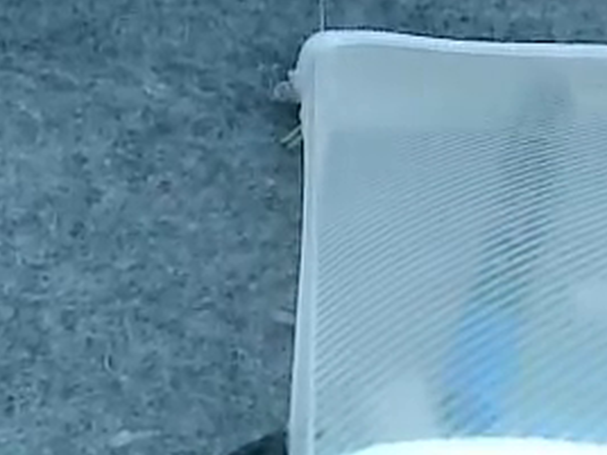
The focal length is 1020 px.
Input: Compute the depth of the surface at <497, 53> in camera coordinates.
Output: 0.285 metres
Input: how far apart the surface at <168, 179> and the surface at <497, 53>
Output: 0.097 metres
Input: Is the camera more than 0.52 metres away from the surface at <161, 100>? Yes or no?
Output: no
Input: What's the length of the vector from the surface at <16, 193> to the surface at <87, 431>?
Output: 0.069 metres
